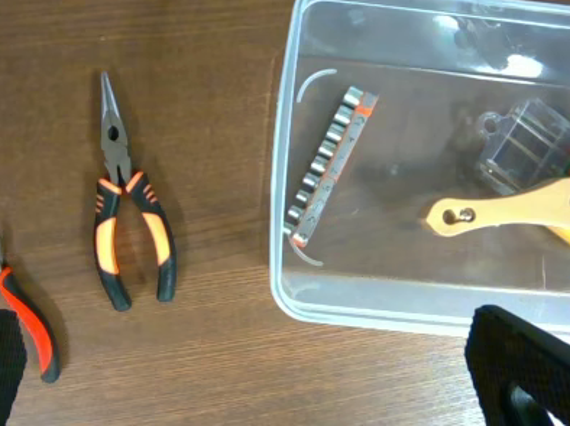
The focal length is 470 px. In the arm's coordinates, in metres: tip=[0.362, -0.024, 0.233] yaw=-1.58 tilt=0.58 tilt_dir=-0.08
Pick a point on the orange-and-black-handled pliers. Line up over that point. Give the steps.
Orange-and-black-handled pliers: at (126, 179)
Going straight down, the gripper lands at: (229, 254)
Error right in the picture: about -0.072 m
Error up in the picture: about 0.050 m
Picture right, in the arm's axes = (cos(yaw), sin(yaw)) = (cos(-1.58), sin(-1.58)) = (-0.009, -1.000)
Picture up, in the arm's axes = (-sin(yaw), cos(yaw)) = (1.000, -0.009)
Move = error right * picture right + error up * picture up = -0.072 * (-0.009, -1.000) + 0.050 * (1.000, -0.009) = (0.051, 0.072) m
Target = tip + move = (0.362, -0.024) + (0.051, 0.072) = (0.413, 0.048) m
Length of the move = sqrt(0.051^2 + 0.072^2) = 0.088 m
Already lined up (within 0.02 m)? 0.088 >= 0.02, so no
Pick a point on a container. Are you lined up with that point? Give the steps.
Container: at (468, 59)
Going straight down, the gripper lands at: (229, 254)
Error right in the picture: about 0.175 m
Error up in the picture: about 0.146 m
Picture right, in the arm's axes = (cos(yaw), sin(yaw)) = (cos(-1.58), sin(-1.58)) = (-0.009, -1.000)
Picture up, in the arm's axes = (-sin(yaw), cos(yaw)) = (1.000, -0.009)
Move = error right * picture right + error up * picture up = 0.175 * (-0.009, -1.000) + 0.146 * (1.000, -0.009) = (0.144, -0.176) m
Target = tip + move = (0.362, -0.024) + (0.144, -0.176) = (0.506, -0.200) m
Length of the move = sqrt(0.144^2 + (-0.176)^2) = 0.227 m
Lined up (within 0.02 m)? 0.227 >= 0.02, so no
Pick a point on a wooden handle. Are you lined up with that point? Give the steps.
Wooden handle: at (567, 204)
Going straight down, the gripper lands at: (229, 254)
Error right in the picture: about 0.225 m
Error up in the picture: about 0.037 m
Picture right, in the arm's axes = (cos(yaw), sin(yaw)) = (cos(-1.58), sin(-1.58)) = (-0.009, -1.000)
Picture up, in the arm's axes = (-sin(yaw), cos(yaw)) = (1.000, -0.009)
Move = error right * picture right + error up * picture up = 0.225 * (-0.009, -1.000) + 0.037 * (1.000, -0.009) = (0.035, -0.225) m
Target = tip + move = (0.362, -0.024) + (0.035, -0.225) = (0.397, -0.249) m
Length of the move = sqrt(0.035^2 + (-0.225)^2) = 0.228 m
Lined up (within 0.02 m)? 0.228 >= 0.02, so no
